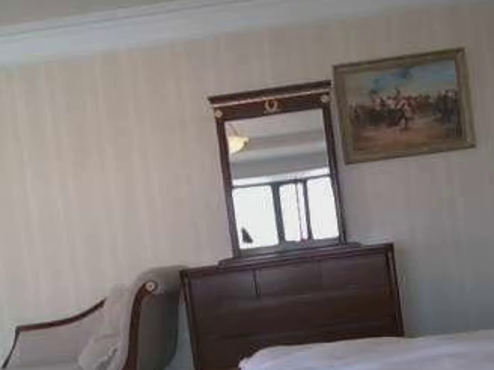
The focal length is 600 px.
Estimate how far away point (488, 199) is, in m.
3.652
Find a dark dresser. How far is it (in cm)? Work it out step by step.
Position in the image: (326, 294)
Edges: (189, 320), (396, 289)
Apparent span = sqrt((396 - 189)^2 + (320 - 289)^2) = 209 px
Real span: about 113.0 cm
Distance = focal length * real span / apparent span = 600 * 113.0 / 209 = 324.4 cm
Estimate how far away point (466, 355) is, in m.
1.319
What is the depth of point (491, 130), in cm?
363.8
